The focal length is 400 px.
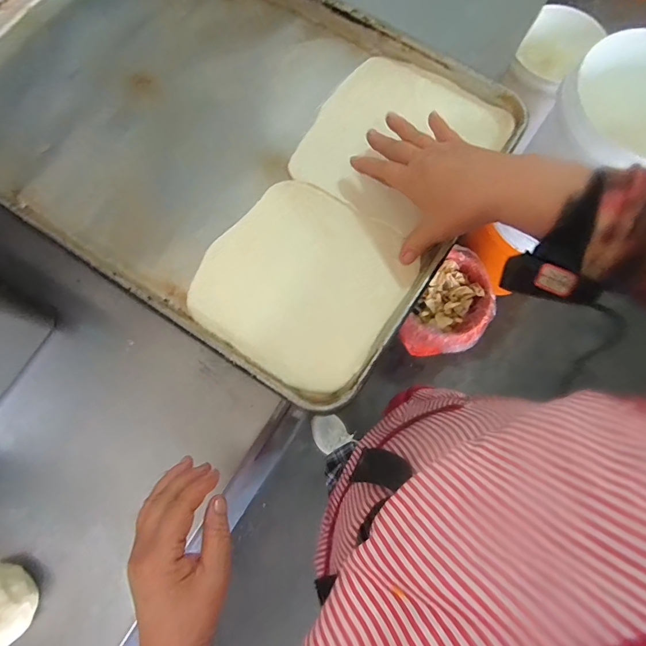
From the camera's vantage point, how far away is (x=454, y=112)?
0.45 metres

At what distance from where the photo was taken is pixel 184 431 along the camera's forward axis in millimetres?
516

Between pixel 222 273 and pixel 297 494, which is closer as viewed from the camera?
pixel 222 273

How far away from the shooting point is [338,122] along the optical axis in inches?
17.36

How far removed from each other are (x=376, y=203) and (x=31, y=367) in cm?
48.7

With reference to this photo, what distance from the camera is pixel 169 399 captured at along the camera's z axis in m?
0.52

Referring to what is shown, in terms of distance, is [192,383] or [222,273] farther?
[192,383]

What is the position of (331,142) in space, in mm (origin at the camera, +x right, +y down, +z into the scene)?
(9, -198, 436)

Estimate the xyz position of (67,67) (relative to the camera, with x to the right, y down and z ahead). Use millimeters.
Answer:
(-298, -298, 465)

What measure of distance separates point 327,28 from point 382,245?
0.29 m

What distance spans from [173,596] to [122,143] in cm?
44.9

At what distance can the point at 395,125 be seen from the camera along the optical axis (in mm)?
401

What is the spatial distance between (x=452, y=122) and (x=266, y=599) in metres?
1.27

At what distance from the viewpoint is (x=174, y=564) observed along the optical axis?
10.95 inches

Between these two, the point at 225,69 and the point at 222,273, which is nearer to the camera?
the point at 222,273

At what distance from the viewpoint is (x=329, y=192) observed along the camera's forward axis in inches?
16.55

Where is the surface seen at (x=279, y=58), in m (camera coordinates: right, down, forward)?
(-0.052, -0.315, 0.475)

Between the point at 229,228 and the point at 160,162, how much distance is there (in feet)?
0.43

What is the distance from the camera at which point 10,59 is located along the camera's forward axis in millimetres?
471

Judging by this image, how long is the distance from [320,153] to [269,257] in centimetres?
13.4

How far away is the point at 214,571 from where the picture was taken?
293mm

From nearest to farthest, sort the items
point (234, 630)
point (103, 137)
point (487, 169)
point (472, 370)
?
point (487, 169) → point (103, 137) → point (234, 630) → point (472, 370)

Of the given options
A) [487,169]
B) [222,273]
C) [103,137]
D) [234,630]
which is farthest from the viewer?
[234,630]
